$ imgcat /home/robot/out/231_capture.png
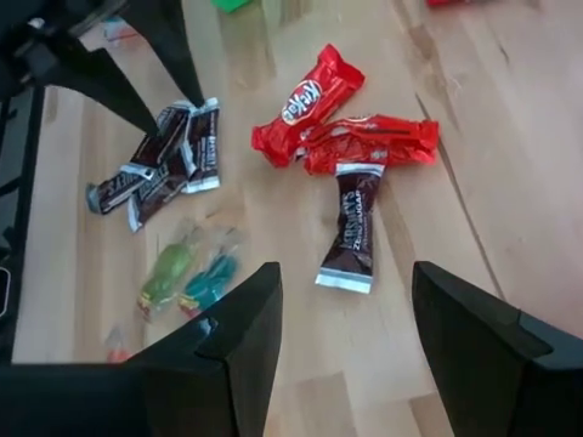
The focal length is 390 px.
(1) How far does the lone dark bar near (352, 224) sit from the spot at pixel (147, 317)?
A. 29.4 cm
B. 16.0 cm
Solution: B
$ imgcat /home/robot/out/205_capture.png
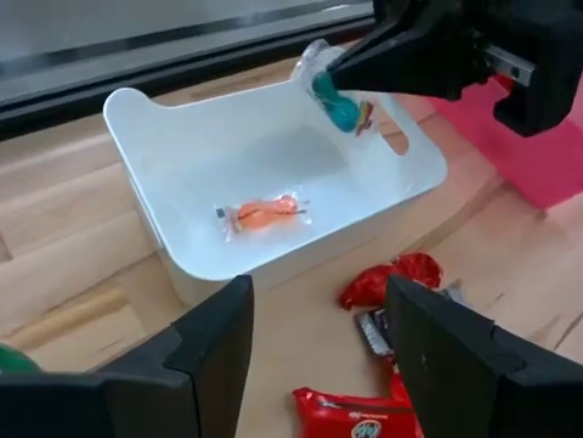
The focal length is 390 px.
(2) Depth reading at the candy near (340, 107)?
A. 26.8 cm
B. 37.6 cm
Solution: A
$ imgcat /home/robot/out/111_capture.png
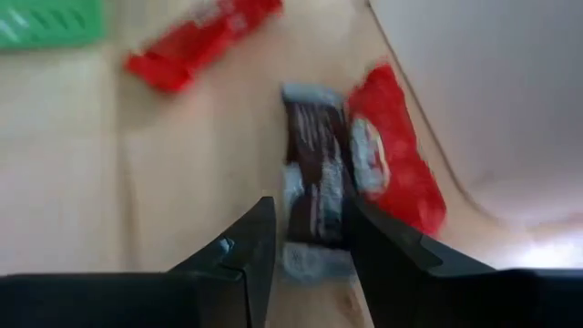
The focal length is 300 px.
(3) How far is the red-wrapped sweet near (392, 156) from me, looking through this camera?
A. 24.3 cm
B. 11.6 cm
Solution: B
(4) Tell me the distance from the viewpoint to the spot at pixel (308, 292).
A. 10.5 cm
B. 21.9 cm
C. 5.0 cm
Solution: A
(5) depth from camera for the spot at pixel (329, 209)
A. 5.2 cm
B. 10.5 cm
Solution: B
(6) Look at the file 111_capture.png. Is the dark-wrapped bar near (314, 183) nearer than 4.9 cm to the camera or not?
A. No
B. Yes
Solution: A
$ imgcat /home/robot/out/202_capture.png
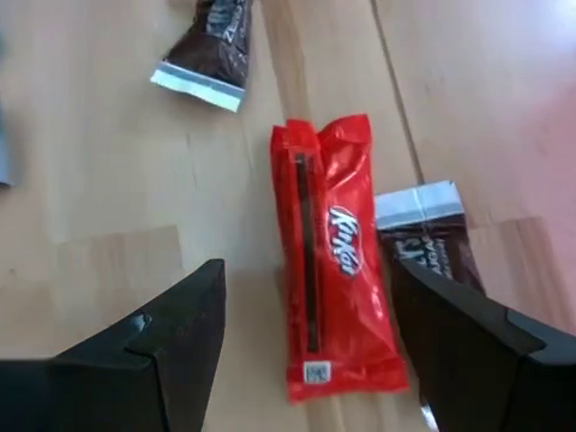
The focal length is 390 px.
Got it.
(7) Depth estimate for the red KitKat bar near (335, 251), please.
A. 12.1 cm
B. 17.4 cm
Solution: A
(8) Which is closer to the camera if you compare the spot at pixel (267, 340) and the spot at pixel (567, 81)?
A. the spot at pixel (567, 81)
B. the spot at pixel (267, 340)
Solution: B
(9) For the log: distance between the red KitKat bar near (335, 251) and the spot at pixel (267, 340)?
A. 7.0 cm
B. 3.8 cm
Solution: B
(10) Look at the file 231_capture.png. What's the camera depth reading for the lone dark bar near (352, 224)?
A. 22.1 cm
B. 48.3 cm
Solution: A
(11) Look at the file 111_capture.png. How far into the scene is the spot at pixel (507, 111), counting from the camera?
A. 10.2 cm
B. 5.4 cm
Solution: A
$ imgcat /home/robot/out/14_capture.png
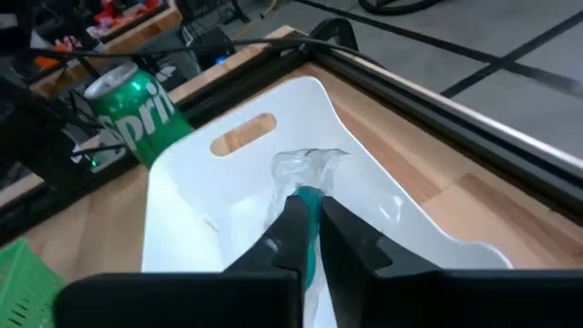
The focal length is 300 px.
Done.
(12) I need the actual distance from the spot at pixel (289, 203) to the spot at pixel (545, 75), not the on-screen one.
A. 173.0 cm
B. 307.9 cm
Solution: A
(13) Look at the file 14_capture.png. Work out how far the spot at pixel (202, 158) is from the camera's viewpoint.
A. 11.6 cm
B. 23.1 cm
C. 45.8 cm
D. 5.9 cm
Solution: B
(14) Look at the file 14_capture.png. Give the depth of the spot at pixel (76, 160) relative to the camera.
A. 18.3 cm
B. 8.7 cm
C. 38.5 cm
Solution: C
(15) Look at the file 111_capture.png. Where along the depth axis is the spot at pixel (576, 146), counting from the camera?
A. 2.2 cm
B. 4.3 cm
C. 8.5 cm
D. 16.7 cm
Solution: C
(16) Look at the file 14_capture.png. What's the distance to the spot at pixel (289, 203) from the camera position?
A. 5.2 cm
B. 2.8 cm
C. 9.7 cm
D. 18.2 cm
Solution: C
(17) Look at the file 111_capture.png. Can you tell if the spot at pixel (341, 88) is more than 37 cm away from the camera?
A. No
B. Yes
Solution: A
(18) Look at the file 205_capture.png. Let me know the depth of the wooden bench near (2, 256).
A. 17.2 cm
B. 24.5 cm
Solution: B
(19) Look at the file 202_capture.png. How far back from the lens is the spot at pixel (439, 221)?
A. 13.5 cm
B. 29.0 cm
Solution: A
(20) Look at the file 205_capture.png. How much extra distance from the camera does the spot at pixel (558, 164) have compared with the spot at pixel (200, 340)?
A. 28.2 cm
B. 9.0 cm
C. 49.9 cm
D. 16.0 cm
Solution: A
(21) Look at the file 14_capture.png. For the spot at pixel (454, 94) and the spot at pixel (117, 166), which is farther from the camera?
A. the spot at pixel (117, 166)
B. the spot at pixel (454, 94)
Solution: B
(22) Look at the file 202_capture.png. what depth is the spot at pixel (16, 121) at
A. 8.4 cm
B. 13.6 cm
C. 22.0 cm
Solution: B
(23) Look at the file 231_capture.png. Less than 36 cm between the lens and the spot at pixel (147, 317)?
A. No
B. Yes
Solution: B
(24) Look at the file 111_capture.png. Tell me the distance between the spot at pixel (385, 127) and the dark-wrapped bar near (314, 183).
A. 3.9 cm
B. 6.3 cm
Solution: A
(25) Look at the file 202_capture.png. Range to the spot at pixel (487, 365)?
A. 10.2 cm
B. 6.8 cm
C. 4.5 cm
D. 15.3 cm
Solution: B
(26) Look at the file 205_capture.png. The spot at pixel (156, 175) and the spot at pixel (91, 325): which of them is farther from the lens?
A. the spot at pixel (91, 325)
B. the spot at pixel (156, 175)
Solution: B
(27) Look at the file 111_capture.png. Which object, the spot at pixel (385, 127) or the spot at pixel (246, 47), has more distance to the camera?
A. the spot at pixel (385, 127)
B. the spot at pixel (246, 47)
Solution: B
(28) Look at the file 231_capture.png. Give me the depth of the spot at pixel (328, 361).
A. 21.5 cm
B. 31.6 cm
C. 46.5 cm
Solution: A
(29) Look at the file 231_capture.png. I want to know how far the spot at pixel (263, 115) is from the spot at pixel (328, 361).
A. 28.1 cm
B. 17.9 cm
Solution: B
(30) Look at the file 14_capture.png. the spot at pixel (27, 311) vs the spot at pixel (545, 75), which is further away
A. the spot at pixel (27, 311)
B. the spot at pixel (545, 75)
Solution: B
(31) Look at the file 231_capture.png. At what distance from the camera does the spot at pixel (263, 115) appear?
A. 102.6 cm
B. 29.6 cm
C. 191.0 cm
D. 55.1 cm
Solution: B
